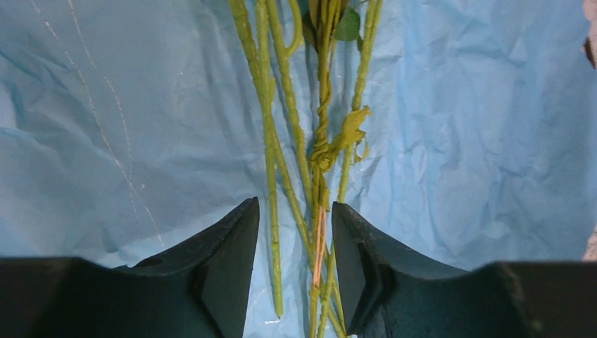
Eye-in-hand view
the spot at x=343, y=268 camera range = 4.2 in
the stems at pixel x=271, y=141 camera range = 6.6 in
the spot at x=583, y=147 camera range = 11.5 in
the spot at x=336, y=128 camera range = 7.2 in
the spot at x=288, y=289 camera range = 8.1 in
